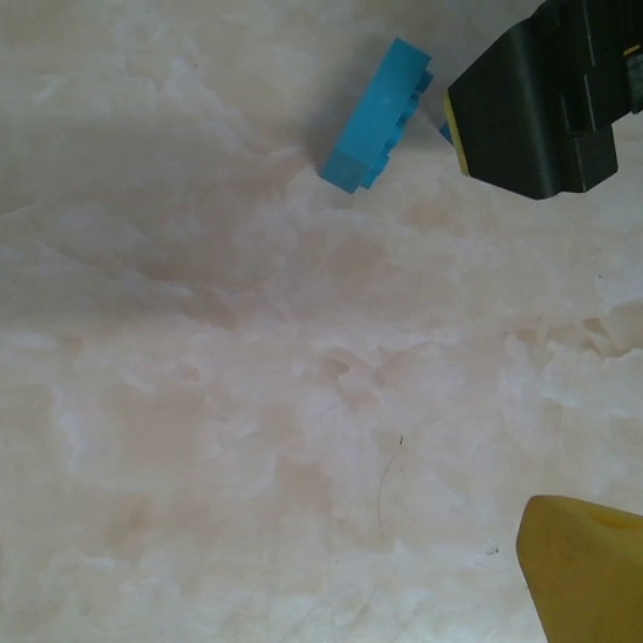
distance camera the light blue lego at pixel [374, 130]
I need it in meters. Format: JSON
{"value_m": 0.231}
